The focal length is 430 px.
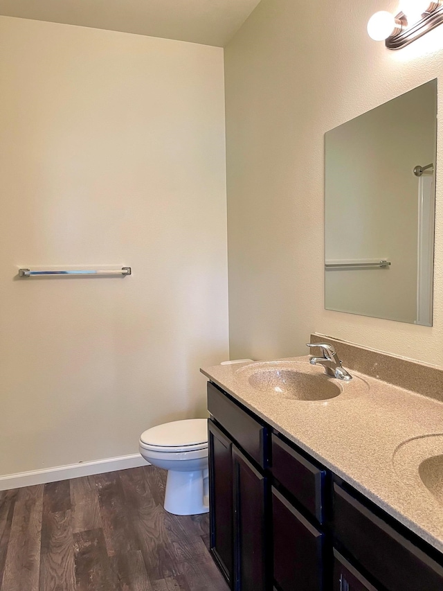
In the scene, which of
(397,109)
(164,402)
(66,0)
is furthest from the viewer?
(164,402)

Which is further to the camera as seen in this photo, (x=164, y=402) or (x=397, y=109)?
(x=164, y=402)

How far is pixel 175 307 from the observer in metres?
2.79

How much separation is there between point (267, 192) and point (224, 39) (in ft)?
3.69

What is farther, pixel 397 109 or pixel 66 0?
pixel 66 0

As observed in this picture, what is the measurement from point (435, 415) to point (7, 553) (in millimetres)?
1931

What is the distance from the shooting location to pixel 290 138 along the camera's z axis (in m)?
2.04

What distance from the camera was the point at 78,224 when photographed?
254 cm

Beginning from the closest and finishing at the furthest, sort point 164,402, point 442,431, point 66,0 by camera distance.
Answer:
point 442,431 < point 66,0 < point 164,402

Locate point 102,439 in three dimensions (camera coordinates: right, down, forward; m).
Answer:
(-0.75, 0.91, 2.68)

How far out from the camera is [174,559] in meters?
1.86

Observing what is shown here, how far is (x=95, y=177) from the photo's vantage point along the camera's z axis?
2559 millimetres

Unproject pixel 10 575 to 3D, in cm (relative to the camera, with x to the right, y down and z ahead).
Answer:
(-89, 118, 179)

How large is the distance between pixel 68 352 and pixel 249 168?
1.55m

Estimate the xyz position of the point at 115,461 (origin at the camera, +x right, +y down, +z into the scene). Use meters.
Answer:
(-0.67, 1.06, 2.70)

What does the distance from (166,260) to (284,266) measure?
907 mm

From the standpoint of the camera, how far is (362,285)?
5.31ft

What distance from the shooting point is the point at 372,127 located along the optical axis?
60.1 inches

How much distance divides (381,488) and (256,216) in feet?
5.95

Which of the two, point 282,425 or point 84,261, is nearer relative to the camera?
point 282,425

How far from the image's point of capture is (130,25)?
248 centimetres

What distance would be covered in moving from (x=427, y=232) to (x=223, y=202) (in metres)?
1.72

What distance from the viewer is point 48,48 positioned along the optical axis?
7.96 feet
